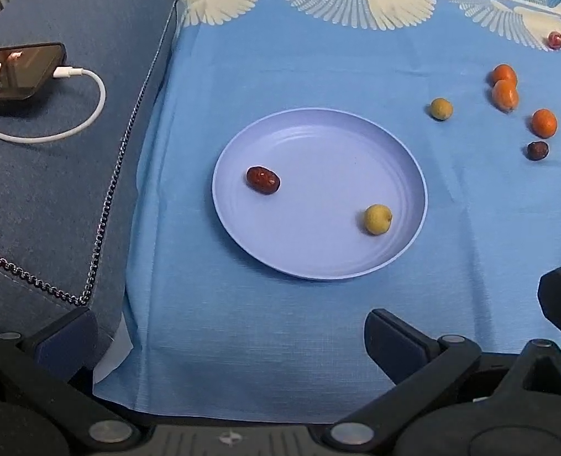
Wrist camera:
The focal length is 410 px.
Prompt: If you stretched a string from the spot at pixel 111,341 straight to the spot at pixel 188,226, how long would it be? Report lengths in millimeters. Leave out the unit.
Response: 128

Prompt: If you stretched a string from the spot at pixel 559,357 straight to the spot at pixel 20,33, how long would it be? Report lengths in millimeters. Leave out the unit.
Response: 448

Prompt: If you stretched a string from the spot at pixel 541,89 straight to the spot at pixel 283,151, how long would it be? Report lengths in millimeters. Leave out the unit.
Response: 415

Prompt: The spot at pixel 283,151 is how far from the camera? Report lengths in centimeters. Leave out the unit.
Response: 41.9

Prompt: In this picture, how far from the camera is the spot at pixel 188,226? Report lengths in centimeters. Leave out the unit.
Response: 37.0

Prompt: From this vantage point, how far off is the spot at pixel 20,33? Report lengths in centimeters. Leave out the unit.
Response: 30.5

